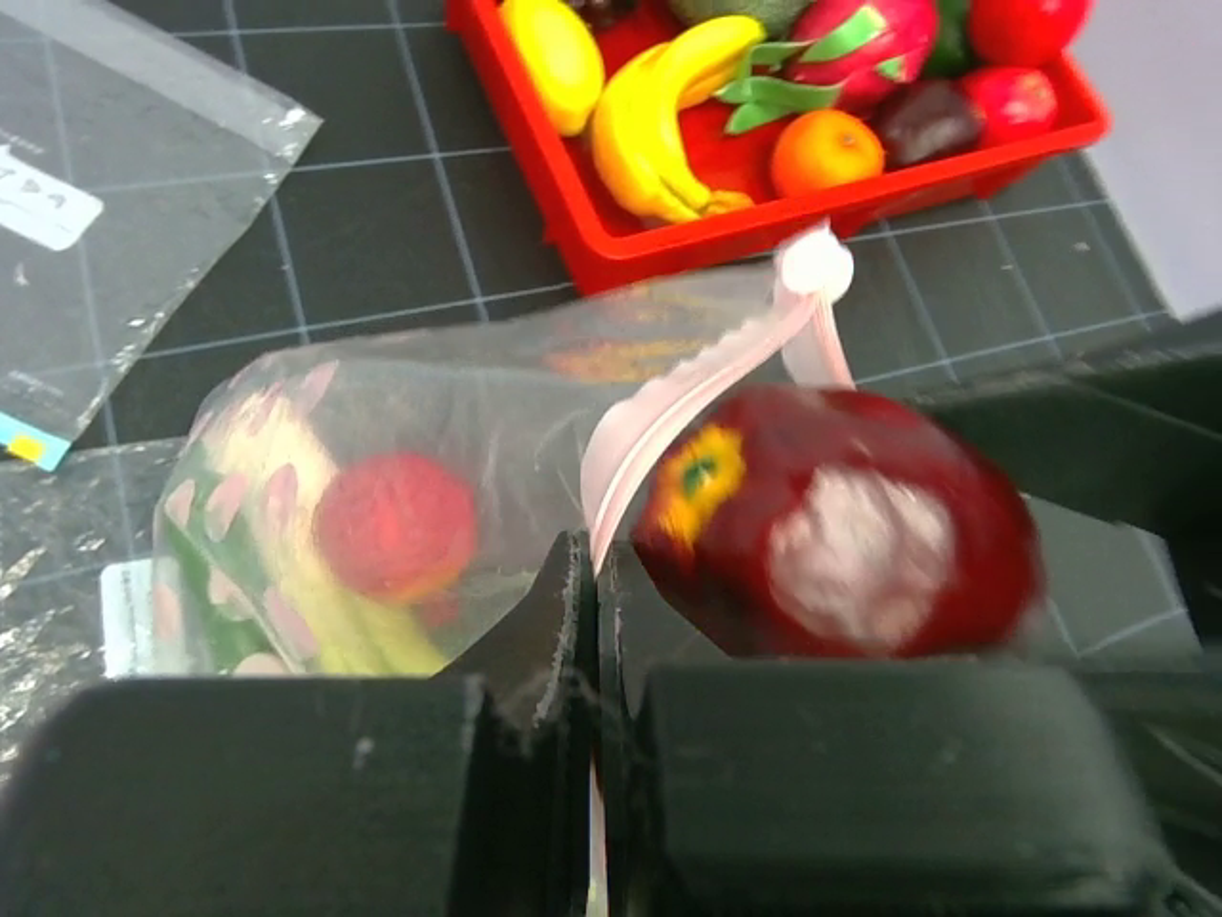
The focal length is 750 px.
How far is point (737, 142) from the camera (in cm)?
54.1
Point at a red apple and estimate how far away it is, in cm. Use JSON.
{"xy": [1012, 96], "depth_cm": 53.8}
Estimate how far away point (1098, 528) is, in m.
0.53
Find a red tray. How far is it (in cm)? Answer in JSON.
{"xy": [604, 243], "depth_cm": 40.2}
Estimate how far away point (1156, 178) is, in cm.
64.2
